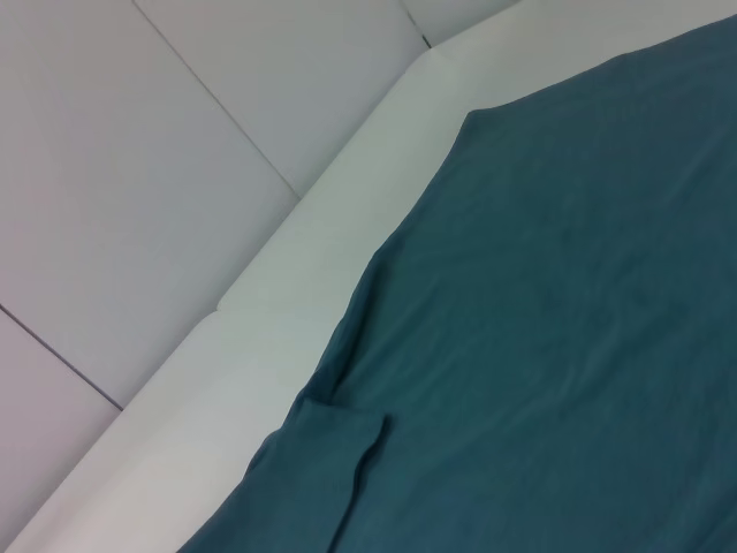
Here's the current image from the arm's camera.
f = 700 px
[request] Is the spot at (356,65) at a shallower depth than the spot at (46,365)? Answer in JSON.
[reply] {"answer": false}
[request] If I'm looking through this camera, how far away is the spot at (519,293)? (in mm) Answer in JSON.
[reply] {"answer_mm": 476}
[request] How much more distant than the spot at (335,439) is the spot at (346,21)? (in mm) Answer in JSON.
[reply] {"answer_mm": 599}
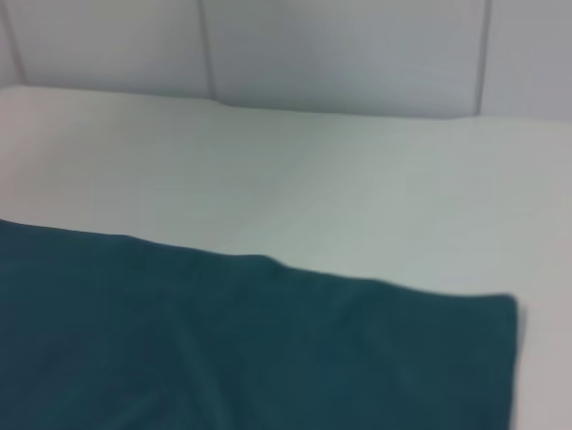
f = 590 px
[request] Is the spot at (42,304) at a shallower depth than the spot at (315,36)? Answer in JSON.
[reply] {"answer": true}
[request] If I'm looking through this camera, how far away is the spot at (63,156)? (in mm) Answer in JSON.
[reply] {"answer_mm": 774}
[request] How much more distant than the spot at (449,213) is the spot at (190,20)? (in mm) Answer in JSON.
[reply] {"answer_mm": 284}
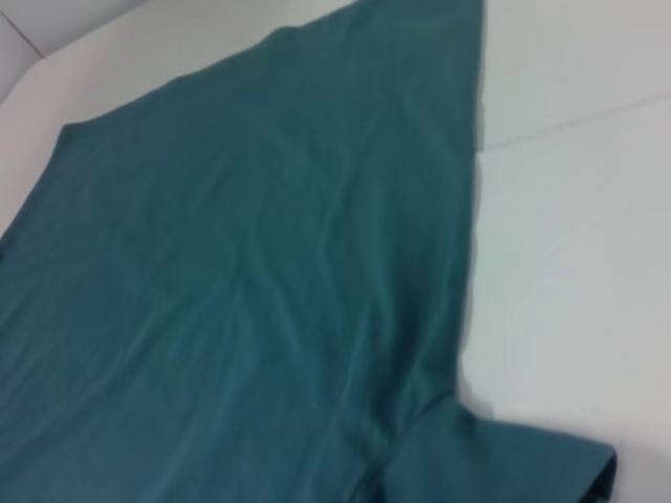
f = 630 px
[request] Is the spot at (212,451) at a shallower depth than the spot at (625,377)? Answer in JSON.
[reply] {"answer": false}
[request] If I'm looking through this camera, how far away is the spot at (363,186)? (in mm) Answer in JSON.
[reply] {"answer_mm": 416}
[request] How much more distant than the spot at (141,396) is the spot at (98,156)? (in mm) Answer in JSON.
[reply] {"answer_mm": 291}
